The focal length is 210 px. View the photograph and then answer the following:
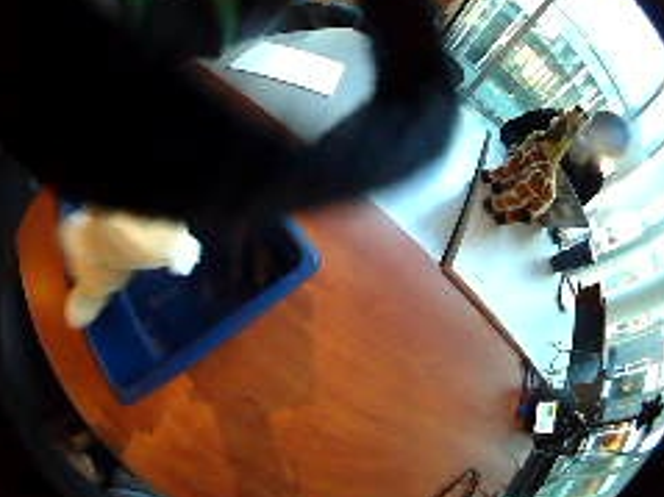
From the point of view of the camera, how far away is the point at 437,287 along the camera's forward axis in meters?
0.352

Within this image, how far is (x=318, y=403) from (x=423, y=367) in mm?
176

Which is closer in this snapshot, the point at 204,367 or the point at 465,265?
the point at 204,367

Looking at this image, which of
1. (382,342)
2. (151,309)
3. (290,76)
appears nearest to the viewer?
(151,309)

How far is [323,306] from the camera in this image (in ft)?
0.924

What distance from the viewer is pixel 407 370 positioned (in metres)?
0.286

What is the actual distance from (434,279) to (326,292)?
0.674 ft

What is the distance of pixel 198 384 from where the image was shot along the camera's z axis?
0.203 m

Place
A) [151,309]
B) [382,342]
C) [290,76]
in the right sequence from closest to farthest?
[151,309] → [382,342] → [290,76]

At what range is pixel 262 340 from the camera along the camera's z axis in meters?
0.245

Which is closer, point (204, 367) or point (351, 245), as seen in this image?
point (204, 367)

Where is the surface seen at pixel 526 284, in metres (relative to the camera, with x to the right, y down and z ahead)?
(0.518, 0.104, 0.422)

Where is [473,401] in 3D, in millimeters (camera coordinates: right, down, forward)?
(272, 304, 298)

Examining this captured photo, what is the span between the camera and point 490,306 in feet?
1.178

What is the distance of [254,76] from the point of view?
1.282 ft

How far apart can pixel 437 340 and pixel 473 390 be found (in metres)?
0.153

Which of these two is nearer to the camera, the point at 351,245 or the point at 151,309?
the point at 151,309

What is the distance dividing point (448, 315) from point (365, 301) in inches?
6.79

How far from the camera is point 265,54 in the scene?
426 millimetres

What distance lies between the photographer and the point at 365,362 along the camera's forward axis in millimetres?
272

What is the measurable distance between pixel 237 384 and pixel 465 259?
1.441 ft

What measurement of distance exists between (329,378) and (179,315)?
204 mm

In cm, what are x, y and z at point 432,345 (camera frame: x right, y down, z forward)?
(16.5, 16.4, 31.1)
